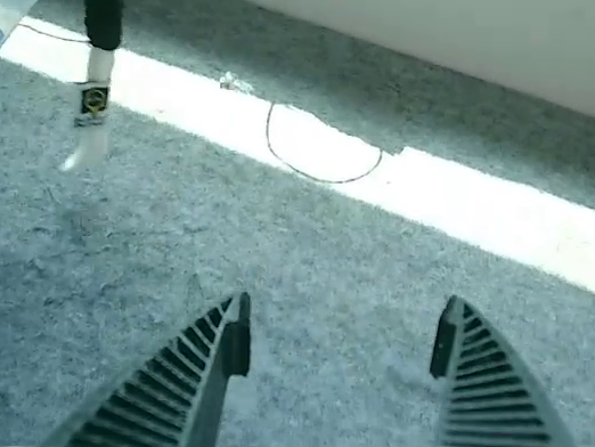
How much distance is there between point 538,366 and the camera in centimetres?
32.0

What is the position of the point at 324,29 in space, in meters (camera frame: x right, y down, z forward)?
(0.026, -0.190, 0.499)

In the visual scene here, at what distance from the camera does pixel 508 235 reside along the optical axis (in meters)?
0.38

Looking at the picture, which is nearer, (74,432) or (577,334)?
(74,432)

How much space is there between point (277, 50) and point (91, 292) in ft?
0.92

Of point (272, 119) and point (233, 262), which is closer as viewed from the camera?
point (233, 262)

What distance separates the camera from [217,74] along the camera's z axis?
0.43 metres

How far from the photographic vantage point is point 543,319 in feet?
1.12

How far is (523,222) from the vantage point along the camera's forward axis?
1.285 ft

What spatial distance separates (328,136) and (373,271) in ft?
0.41

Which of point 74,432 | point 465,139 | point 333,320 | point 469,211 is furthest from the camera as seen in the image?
point 465,139

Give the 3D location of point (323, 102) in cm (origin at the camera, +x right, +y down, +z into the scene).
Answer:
(2.2, -10.3, 43.3)

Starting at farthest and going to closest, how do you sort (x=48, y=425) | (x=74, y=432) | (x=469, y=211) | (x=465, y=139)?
(x=465, y=139) > (x=469, y=211) > (x=48, y=425) > (x=74, y=432)

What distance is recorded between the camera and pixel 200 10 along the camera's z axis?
1.576ft

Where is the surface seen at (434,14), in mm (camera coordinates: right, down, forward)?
(125, -191, 468)

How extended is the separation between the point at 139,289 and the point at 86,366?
0.167 ft

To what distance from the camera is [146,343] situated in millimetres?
281

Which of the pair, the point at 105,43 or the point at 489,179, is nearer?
the point at 105,43

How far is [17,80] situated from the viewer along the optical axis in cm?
38.1

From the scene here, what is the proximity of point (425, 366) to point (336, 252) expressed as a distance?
0.09 m

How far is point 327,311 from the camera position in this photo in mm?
314

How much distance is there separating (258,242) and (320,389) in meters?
0.10

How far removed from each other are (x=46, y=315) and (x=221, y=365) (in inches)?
8.19
